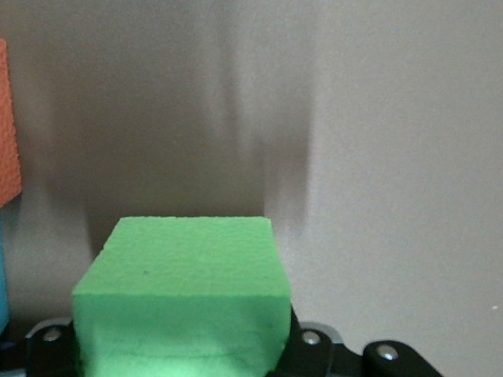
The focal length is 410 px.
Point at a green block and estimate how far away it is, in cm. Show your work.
Location: (180, 300)
Opposite edges: (74, 311), (289, 311)
Size in pixels = 289 - 74 = 215 px
Real size ≈ 5.7 cm
Depth = focal length × real size / size in pixels = 410 × 5.7 / 215 = 10.9 cm
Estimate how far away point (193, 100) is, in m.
0.158
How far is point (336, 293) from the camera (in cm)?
18.1
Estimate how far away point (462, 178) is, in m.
0.171
